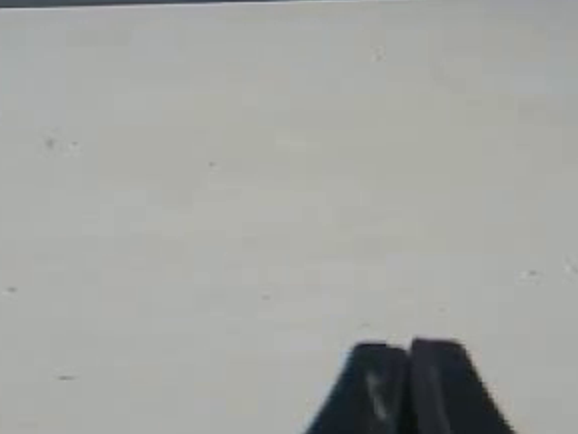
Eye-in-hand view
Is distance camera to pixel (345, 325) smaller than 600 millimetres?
yes
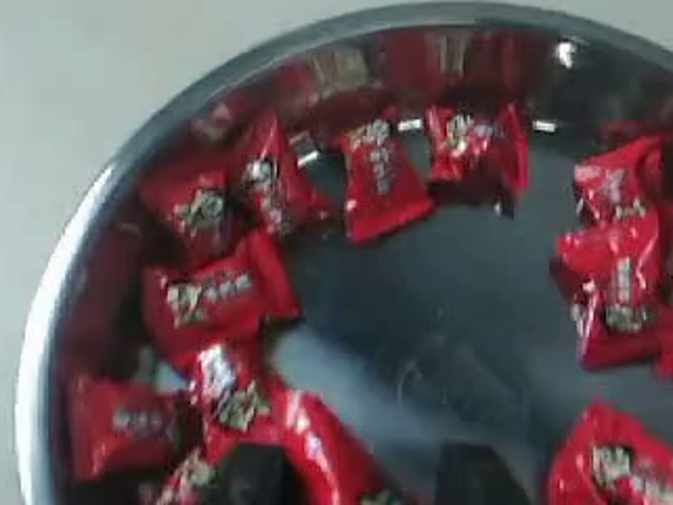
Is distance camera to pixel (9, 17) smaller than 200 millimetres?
no
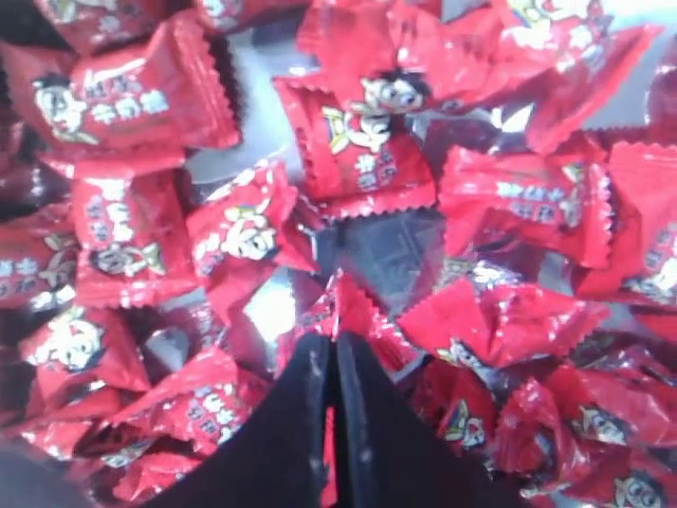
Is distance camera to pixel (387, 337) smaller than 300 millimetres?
yes
